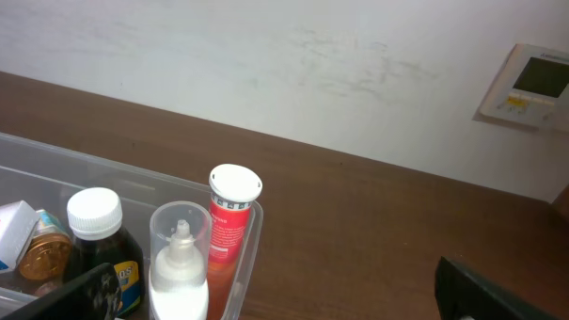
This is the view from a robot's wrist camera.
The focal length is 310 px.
Measure how far the container at x=249, y=248 is from the gripper's fingertips.
(A) 114mm
(B) 178mm
A
